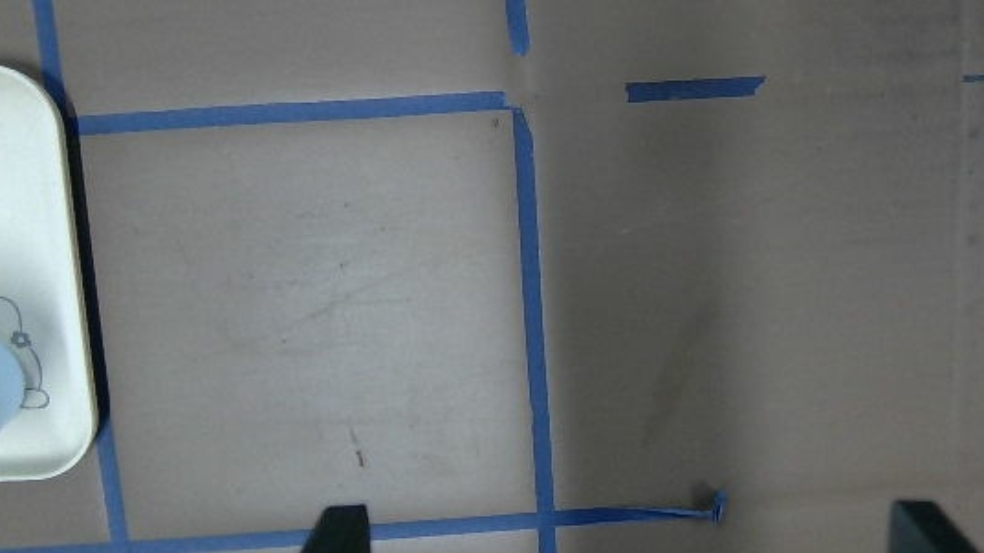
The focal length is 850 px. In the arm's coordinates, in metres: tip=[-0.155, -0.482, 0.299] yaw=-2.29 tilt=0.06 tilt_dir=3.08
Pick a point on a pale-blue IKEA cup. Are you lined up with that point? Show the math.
Pale-blue IKEA cup: pixel (0, 370)
Where the gripper would land: (571, 229)
Offset right in the image ≈ -0.303 m
Offset up in the image ≈ -0.067 m
Image right, in the arm's axes = (cos(yaw), sin(yaw)) = (cos(-2.29), sin(-2.29)) = (-0.659, -0.752)
Image up, in the arm's axes = (-sin(yaw), cos(yaw)) = (0.752, -0.659)
Move = offset right * image right + offset up * image up = -0.303 * (-0.659, -0.752) + (-0.067) * (0.752, -0.659) = (0.149, 0.272) m
Goal = tip + move = (-0.155, -0.482) + (0.149, 0.272) = (-0.006, -0.210) m
Distance to move = sqrt(0.149^2 + 0.272^2) = 0.310 m
Lined up (within 0.02 m)? 0.310 >= 0.02, so no
